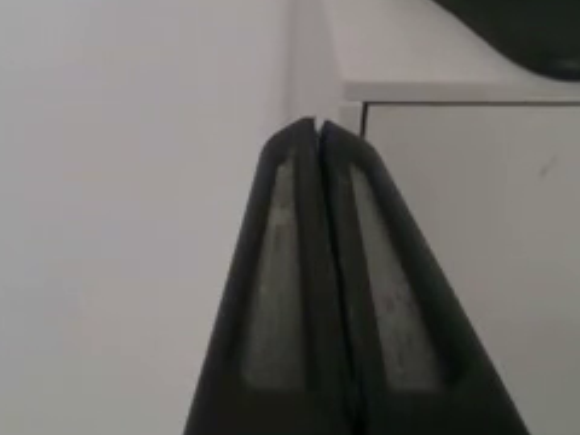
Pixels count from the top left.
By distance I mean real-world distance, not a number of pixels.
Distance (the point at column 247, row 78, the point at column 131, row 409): 34.2 cm
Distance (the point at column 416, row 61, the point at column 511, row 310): 12.3 cm
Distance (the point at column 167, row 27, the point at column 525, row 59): 28.2 cm
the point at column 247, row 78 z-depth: 52.1 cm
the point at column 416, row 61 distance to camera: 28.0 cm
